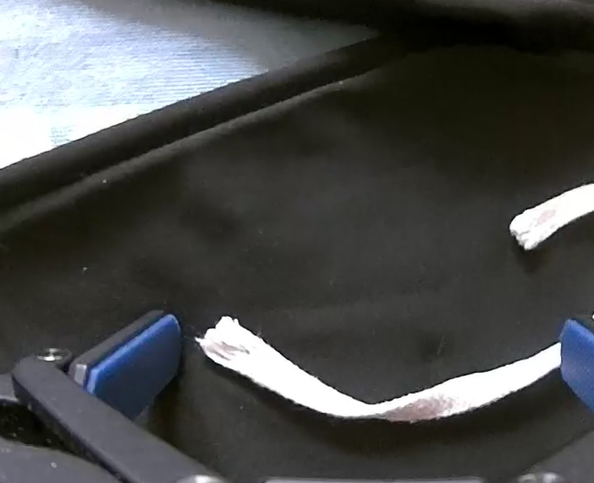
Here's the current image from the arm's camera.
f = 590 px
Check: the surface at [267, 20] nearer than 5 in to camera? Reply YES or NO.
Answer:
NO
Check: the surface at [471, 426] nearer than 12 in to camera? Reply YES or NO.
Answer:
YES
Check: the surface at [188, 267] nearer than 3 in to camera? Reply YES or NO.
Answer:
NO
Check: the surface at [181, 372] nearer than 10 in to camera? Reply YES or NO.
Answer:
YES
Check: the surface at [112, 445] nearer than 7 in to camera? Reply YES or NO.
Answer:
YES
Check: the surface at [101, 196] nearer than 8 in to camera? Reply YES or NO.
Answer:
YES
